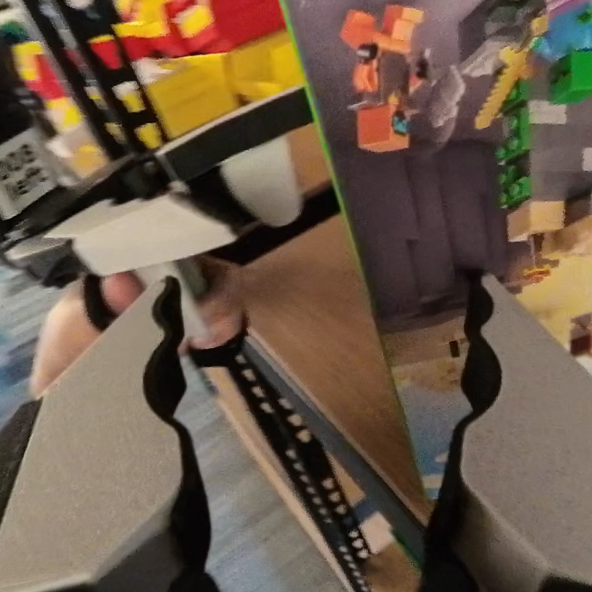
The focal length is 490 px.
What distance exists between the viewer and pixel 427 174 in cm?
12.9

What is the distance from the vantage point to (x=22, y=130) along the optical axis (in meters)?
0.246

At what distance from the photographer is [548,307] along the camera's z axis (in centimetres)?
14.7

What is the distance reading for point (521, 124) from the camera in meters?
0.122

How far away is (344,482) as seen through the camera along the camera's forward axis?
2.765 feet

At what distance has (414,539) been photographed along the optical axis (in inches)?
9.09

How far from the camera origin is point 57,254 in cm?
18.1

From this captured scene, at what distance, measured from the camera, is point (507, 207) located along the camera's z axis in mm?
132

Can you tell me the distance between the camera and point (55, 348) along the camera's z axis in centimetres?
25.7
